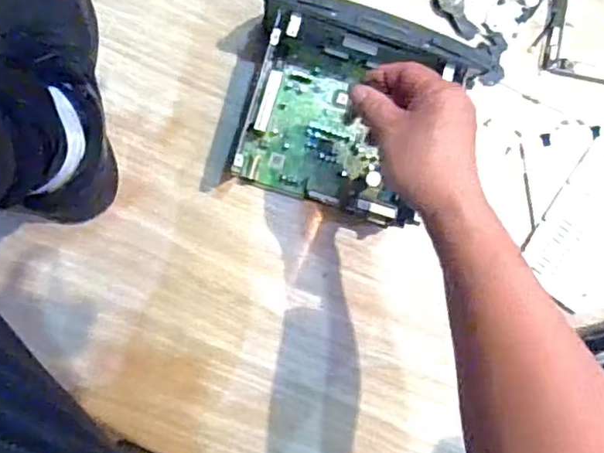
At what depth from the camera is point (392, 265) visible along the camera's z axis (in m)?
0.658

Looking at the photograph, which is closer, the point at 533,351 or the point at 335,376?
the point at 533,351

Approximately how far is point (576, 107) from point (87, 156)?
0.527 m

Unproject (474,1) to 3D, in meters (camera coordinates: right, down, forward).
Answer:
(0.190, -0.248, 0.652)

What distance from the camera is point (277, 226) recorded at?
642mm

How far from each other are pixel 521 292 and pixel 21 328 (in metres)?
0.491

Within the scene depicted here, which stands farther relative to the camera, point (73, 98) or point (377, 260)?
point (377, 260)

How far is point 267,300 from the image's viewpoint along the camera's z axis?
0.641m

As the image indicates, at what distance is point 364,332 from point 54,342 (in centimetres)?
32.4

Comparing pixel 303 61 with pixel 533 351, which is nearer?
pixel 533 351

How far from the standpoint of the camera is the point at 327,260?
64.8 cm

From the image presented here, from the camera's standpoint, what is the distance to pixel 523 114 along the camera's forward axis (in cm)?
66.6

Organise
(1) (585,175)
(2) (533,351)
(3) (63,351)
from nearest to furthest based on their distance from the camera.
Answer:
(2) (533,351), (3) (63,351), (1) (585,175)

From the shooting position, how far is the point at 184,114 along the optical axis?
62.7 cm

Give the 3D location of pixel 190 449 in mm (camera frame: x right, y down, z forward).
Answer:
(-116, 231, 625)

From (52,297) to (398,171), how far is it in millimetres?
399

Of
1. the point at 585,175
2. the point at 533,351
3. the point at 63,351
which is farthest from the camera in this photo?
the point at 585,175

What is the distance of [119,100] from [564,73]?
0.486 m

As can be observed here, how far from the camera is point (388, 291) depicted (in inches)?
25.99

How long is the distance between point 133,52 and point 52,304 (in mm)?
275

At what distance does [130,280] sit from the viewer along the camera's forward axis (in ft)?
2.039

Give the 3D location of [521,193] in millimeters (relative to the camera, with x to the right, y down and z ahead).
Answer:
(244, -37, 664)

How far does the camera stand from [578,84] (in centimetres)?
67.0
